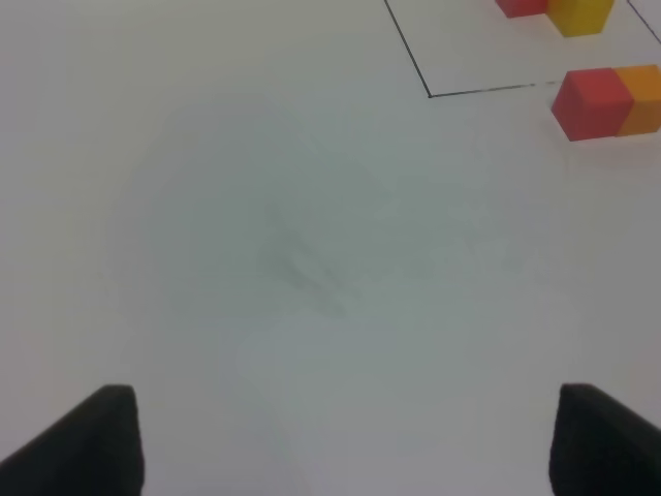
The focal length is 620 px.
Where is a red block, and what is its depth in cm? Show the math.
Location: (591, 102)
Edge pixels: (552, 108), (633, 99)
Apparent size = √((633 - 552)² + (108 - 99)²) = 81 px
Real size ≈ 5.6 cm
Depth = focal length × real size / apparent size = 620 × 5.6 / 81 = 42.9 cm
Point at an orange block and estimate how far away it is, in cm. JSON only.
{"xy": [642, 98], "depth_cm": 42.1}
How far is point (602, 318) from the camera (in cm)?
36.8
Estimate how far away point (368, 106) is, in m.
0.458
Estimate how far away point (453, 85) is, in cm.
48.0
